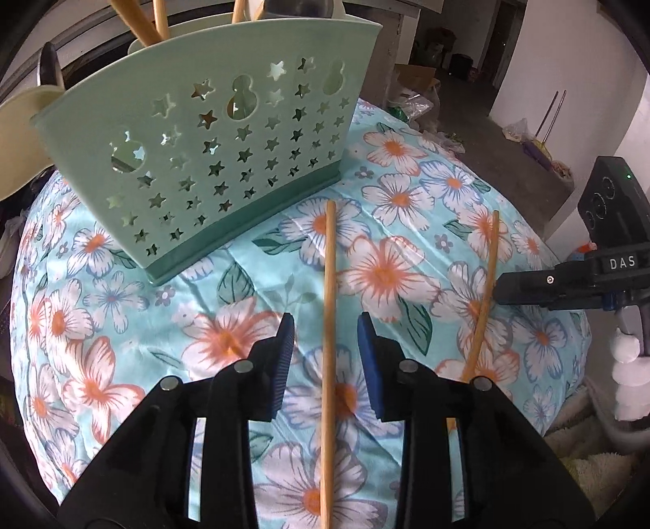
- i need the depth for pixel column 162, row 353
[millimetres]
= 115
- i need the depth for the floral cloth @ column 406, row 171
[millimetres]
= 223
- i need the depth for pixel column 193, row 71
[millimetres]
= 67
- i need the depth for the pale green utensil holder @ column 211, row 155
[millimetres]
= 112
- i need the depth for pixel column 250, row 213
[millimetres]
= 171
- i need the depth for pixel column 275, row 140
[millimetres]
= 137
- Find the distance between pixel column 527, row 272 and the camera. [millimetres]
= 130
